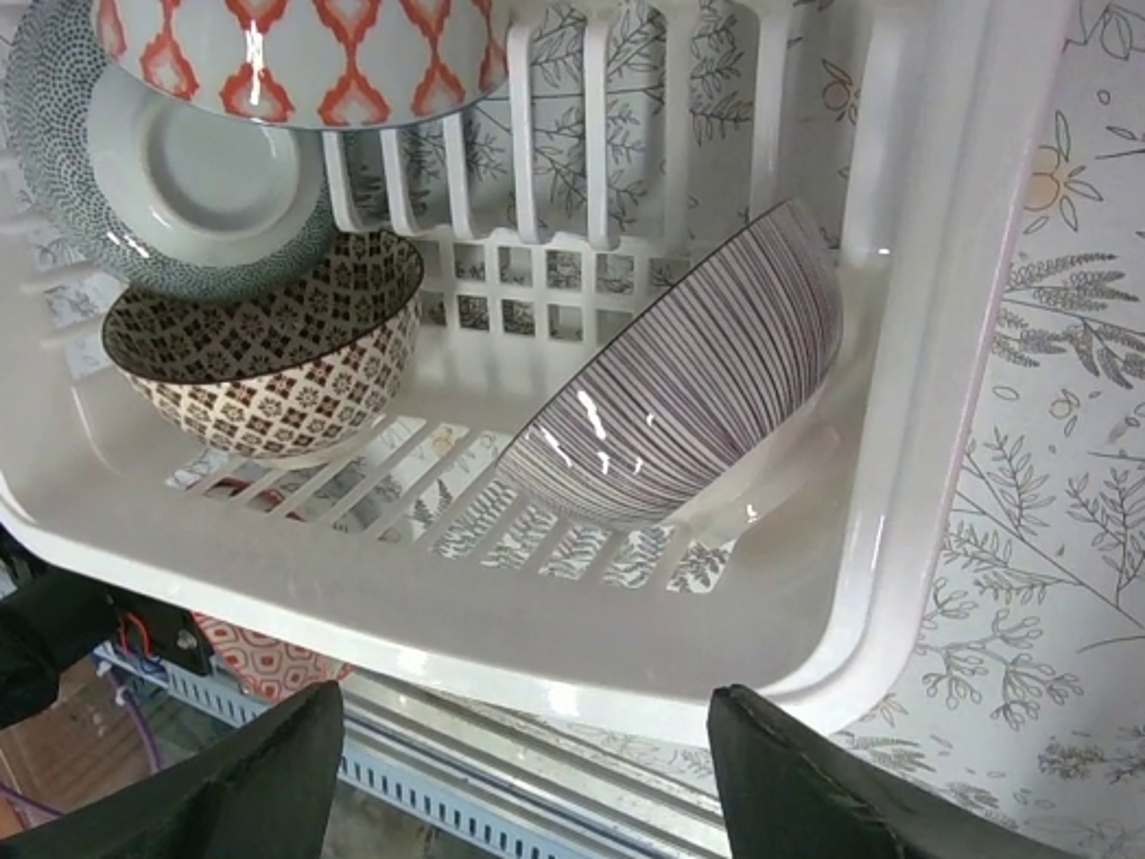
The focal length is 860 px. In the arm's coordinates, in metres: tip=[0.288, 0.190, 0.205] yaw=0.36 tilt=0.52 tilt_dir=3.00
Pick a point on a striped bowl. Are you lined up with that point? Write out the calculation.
Striped bowl: at (711, 383)
Spot straight below the gripper: (672, 434)
Gap right in the picture ≈ 0.006 m
Gap up in the picture ≈ 0.012 m
Picture right, in the arm's axes = (cos(yaw), sin(yaw)) = (cos(0.36), sin(0.36)) = (0.936, 0.352)
Picture up, in the arm's axes = (-sin(yaw), cos(yaw)) = (-0.352, 0.936)
Move = gap right × picture right + gap up × picture up = 0.006 × (0.936, 0.352) + 0.012 × (-0.352, 0.936) = (0.001, 0.013) m
Target = tip + move = (0.288, 0.190) + (0.001, 0.013) = (0.289, 0.203) m
Length of the move = √(0.001² + 0.013²) = 0.013 m
Lined up (within 0.02 m)? 0.013 < 0.02, so yes
